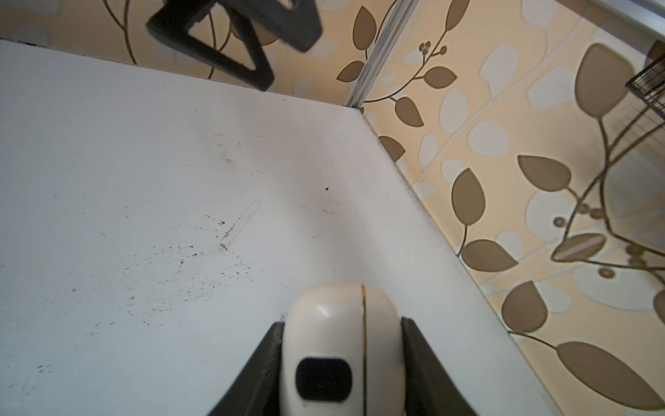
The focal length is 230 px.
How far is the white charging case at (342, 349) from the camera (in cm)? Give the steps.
Real size ≈ 4.2 cm
Edge pixels: (282, 349), (403, 349)
Size in pixels = 403 − 282 = 121 px
Depth = focal length × real size / size in pixels = 230 × 4.2 / 121 = 8.0 cm
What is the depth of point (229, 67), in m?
0.170
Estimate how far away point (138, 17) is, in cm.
40.4
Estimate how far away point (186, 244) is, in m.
0.272
